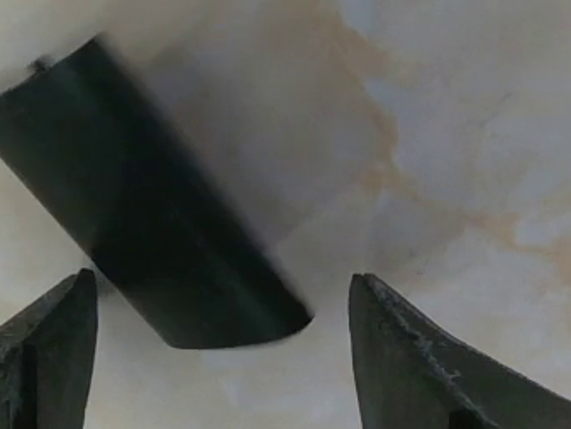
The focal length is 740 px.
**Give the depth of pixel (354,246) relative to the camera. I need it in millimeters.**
153mm

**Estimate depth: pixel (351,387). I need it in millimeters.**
172mm

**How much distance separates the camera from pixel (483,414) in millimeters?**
83mm

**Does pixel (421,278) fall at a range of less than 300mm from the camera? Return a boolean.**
true

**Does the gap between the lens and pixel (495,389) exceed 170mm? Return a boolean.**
false

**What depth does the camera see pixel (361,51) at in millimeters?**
133mm

